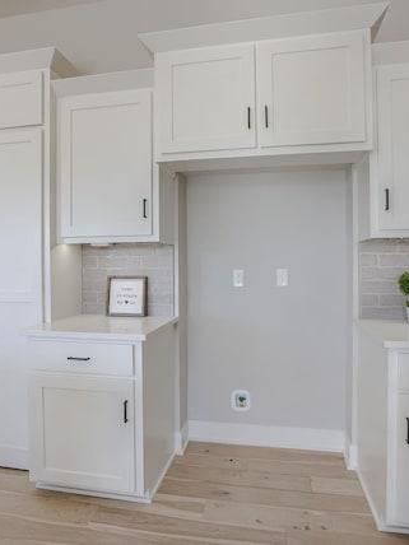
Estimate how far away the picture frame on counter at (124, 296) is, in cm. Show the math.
Endpoints: (106, 296), (148, 296)
Physical span ~ 27.8 cm
Apparent span = 148 - 106 = 42 px
Focal length ~ 400 px
Depth = focal length * physical span / apparent span = 400 * 27.8 / 42 = 264.8 cm
